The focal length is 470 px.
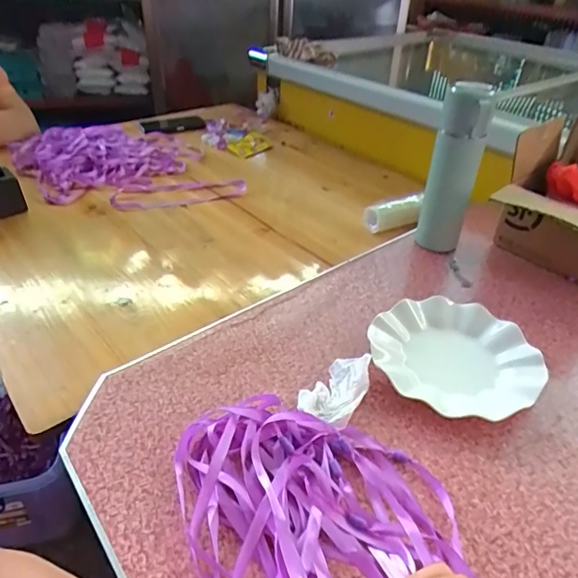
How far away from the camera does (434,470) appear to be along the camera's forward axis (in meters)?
0.43

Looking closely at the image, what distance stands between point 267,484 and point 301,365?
0.532 feet

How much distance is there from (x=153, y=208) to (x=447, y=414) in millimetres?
650

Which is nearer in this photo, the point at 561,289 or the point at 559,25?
the point at 561,289

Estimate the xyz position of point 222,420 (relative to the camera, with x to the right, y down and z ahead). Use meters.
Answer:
(-0.063, 0.124, 0.439)

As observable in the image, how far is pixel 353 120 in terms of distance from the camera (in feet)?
3.59

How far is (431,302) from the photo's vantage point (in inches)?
23.18

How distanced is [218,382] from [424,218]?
397 millimetres

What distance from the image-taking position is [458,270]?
678mm

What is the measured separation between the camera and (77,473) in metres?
0.42

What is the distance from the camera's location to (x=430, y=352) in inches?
21.48

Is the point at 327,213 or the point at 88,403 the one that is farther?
the point at 327,213

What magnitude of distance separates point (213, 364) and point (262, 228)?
33.2cm

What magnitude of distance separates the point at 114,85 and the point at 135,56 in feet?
0.81

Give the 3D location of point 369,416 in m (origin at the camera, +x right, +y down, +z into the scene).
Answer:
(0.083, 0.132, 0.480)

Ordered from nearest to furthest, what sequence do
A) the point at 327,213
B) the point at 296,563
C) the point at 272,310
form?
the point at 296,563
the point at 272,310
the point at 327,213

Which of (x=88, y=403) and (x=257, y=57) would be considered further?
(x=257, y=57)

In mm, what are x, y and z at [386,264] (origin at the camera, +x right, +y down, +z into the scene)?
(145, -36, 690)

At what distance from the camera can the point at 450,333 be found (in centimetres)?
56.2

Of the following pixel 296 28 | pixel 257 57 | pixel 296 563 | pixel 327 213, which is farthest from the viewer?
pixel 296 28

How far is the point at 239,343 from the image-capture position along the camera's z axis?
55.3 cm

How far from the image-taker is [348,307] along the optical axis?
24.29 inches

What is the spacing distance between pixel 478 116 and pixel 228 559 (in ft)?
1.82
